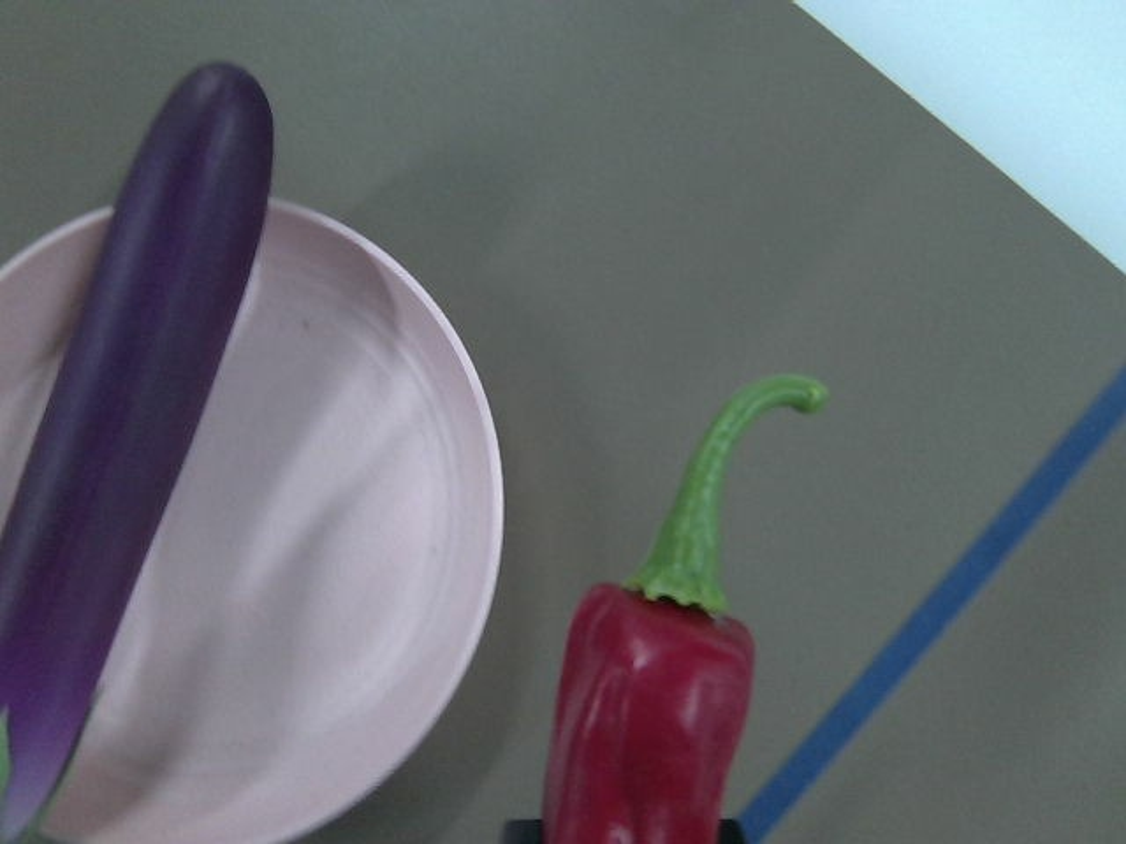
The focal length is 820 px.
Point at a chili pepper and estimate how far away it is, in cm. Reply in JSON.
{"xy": [648, 704], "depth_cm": 11.5}
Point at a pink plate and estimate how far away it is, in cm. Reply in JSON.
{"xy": [352, 579], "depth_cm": 26.4}
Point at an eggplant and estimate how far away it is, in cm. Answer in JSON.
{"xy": [150, 387], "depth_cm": 22.6}
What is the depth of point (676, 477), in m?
0.269
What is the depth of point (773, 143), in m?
0.284
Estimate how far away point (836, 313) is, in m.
0.273
